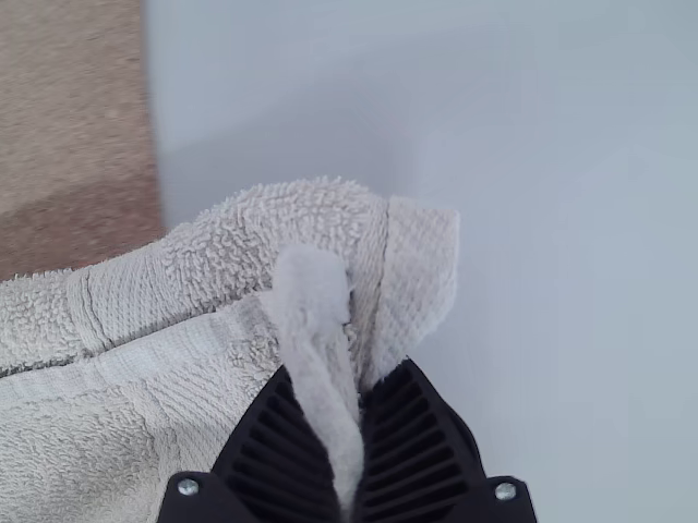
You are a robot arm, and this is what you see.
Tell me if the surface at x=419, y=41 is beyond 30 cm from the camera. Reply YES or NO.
NO

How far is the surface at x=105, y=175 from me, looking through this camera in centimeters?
14.0

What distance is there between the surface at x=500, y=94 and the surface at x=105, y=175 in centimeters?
10.2

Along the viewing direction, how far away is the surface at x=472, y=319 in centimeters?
14.0

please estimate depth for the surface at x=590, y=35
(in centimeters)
13.9

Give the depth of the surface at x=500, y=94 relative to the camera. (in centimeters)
13.9

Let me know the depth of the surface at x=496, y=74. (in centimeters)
13.9

